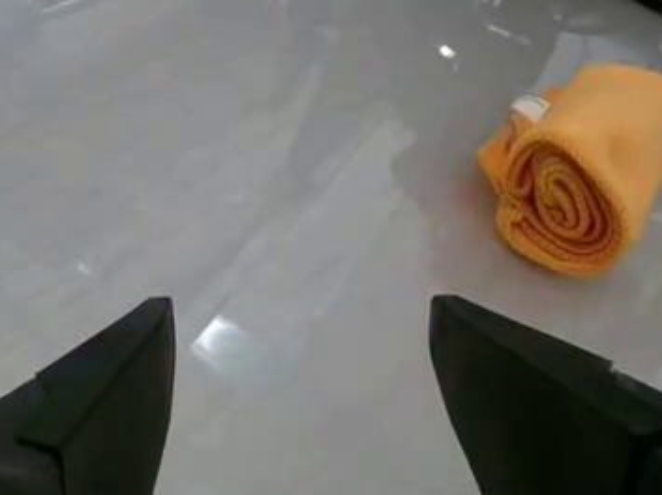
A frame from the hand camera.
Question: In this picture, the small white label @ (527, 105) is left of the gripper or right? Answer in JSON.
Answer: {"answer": "right"}

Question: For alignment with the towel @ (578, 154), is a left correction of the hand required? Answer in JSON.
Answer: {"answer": false}

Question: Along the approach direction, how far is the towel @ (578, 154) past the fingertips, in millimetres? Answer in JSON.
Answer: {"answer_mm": 126}

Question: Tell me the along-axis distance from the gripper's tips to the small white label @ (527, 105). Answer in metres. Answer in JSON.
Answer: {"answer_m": 0.169}

